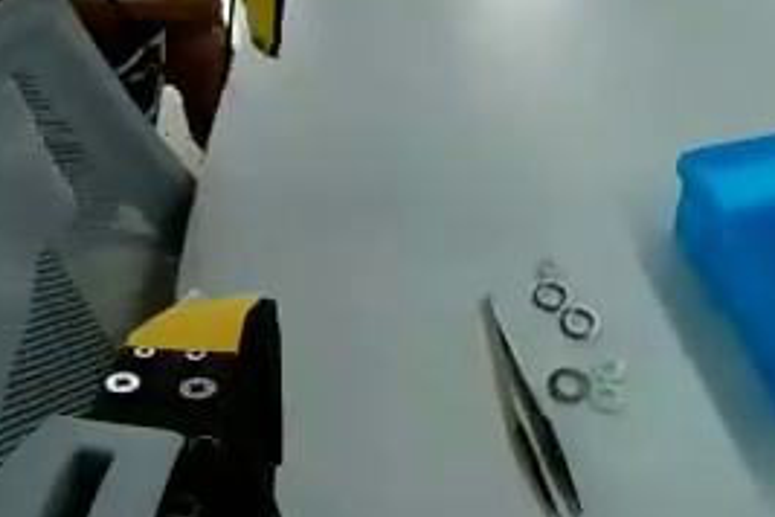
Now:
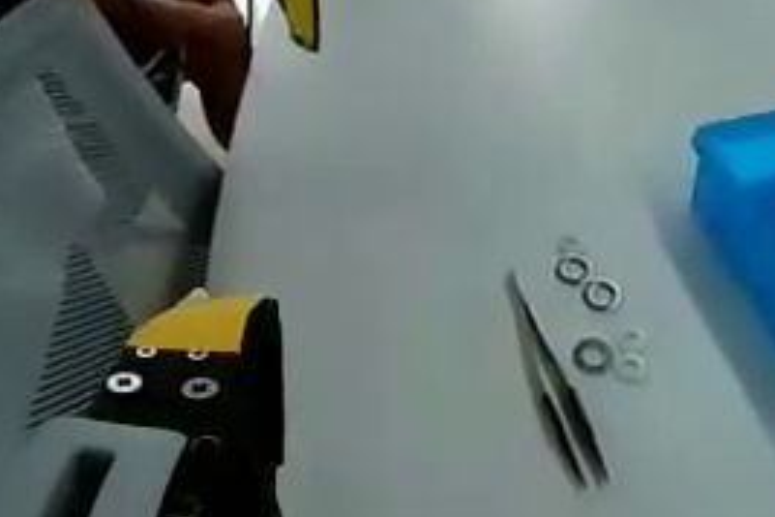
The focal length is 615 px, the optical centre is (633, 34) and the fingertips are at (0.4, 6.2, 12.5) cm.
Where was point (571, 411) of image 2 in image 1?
[545, 441]
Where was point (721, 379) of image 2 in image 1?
[700, 410]
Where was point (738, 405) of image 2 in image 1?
[718, 437]
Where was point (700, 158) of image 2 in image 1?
[685, 184]
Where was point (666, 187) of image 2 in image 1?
[649, 213]
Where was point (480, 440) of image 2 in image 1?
[454, 466]
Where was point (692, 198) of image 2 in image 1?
[675, 225]
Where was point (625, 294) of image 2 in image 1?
[604, 323]
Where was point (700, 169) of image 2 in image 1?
[684, 196]
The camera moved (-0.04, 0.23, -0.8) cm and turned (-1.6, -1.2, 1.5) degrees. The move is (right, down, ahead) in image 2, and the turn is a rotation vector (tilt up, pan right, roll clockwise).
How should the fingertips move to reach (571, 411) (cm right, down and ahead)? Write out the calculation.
Same point in image 1: (545, 441)
Lens distortion: too large to triangulate
Depth by eye ≈ 23.3 cm
Right of the camera ≈ -2.7 cm
Down from the camera ≈ 16.6 cm
Offset = (right, down, depth) - fingertips = (-2.7, 16.6, 23.3) - (0.4, 6.2, 12.5) = (-3.1, 10.4, 10.8) cm
Between the fingers? no
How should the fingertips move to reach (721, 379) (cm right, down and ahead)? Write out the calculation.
Same point in image 1: (700, 410)
Lens distortion: too large to triangulate
Depth by eye ≈ 25.5 cm
Right of the camera ≈ 4.1 cm
Down from the camera ≈ 16.2 cm
Offset = (right, down, depth) - fingertips = (4.1, 16.2, 25.5) - (0.4, 6.2, 12.5) = (3.7, 10.0, 13.0) cm
Between the fingers? no
